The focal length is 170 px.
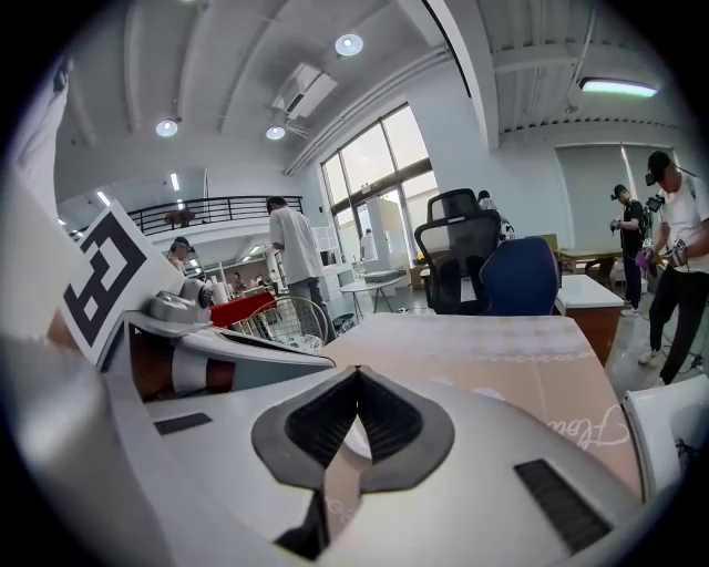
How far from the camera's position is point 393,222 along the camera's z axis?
3338 millimetres

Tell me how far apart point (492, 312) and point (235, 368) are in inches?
47.61

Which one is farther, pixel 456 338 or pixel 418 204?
pixel 418 204

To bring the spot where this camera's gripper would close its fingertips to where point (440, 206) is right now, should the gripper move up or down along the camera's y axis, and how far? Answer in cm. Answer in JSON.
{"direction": "up", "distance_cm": 50.5}

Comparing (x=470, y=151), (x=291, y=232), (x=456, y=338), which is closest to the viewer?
(x=456, y=338)

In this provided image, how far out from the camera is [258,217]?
451.5cm

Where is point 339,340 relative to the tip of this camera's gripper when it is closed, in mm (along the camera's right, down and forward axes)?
(-50, 119, 384)

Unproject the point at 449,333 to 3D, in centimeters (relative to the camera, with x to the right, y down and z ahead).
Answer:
(22.8, 12.5, 37.9)

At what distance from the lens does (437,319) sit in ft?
1.54

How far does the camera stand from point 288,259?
1.35 m

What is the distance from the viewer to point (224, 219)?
4.00 meters

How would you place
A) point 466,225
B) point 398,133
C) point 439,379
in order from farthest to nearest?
point 398,133 > point 466,225 > point 439,379

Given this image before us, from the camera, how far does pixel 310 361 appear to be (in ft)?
0.32

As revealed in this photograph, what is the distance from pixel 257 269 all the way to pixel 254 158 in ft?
12.96

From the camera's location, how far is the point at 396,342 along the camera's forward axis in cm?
41.1

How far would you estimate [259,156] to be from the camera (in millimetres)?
4435

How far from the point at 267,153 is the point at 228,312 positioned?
6.17 metres

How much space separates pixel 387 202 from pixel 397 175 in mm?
1219

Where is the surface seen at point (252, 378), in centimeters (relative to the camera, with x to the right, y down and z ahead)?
(-5.4, 4.7, 6.9)

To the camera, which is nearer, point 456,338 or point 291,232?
point 456,338

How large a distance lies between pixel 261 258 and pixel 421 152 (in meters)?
6.14

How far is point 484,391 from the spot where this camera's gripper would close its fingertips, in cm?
24.7

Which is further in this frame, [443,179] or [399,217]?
[399,217]

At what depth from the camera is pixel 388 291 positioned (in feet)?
11.07

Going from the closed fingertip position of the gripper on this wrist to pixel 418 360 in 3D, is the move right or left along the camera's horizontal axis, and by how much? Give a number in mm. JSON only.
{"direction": "right", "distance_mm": 132}

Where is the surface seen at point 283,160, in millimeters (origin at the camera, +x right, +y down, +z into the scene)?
(-2785, -4601, 5014)

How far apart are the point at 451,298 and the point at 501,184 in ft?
9.47
